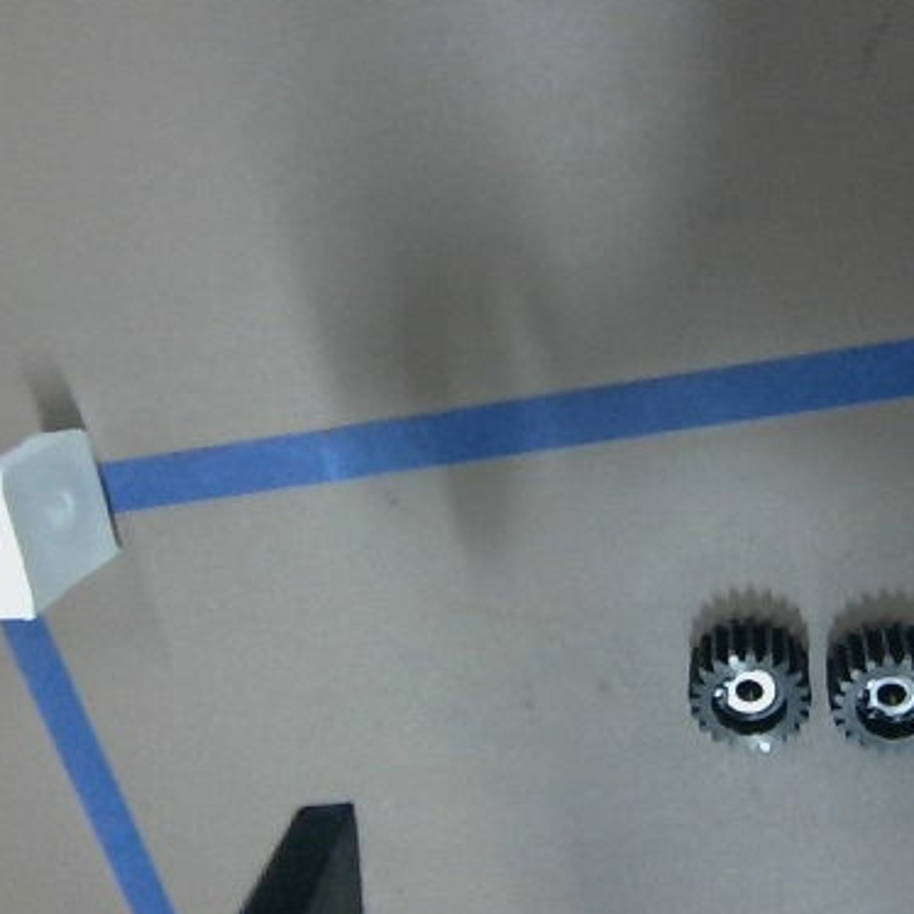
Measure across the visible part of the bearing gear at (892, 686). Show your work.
Real size: about 2.1 cm
Opposite edges: (892, 624), (892, 746)
Size in pixels = 746 - 624 = 122 px
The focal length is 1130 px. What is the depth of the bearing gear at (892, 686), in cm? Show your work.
Distance from the camera = focal length * real size / size in pixels = 1130 * 2.1 / 122 = 19.5 cm
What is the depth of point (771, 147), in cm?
17.1
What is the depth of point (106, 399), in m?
0.197
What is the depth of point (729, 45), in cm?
16.6
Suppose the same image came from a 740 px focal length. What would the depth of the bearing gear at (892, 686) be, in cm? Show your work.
Distance from the camera = focal length * real size / size in pixels = 740 * 2.1 / 122 = 12.7 cm
